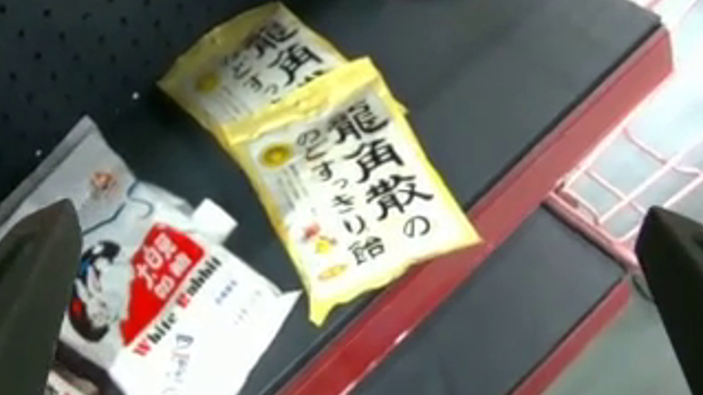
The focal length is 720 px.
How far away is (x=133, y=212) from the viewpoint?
532 millimetres

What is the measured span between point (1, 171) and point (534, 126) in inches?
17.09

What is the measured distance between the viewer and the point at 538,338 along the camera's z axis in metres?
0.916

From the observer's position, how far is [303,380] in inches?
19.81

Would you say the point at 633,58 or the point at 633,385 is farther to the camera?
the point at 633,385

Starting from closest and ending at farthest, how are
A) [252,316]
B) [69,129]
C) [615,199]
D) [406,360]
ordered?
[252,316] → [69,129] → [406,360] → [615,199]

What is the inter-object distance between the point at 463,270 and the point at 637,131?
2.291ft

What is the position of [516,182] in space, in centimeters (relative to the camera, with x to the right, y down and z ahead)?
(12.9, -1.0, 57.7)

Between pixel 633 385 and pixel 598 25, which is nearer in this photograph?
pixel 598 25

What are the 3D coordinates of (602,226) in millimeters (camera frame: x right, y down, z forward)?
(351, 44, 1036)

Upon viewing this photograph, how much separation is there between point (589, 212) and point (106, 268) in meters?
0.733

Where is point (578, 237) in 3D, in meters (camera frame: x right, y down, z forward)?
(0.300, 0.056, 0.976)

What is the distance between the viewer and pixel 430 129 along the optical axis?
59.9 cm

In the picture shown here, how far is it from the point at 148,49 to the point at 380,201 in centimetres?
25.3

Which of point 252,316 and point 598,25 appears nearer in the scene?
point 252,316

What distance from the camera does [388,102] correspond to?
1.938 ft

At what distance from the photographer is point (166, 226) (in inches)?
20.63

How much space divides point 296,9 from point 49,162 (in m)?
0.259

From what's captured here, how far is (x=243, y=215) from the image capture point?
0.567 meters

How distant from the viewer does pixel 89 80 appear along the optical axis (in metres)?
0.604

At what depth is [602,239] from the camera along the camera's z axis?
3.124ft

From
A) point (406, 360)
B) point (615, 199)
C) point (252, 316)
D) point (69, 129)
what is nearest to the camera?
point (252, 316)

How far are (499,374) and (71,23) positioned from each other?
0.632 metres
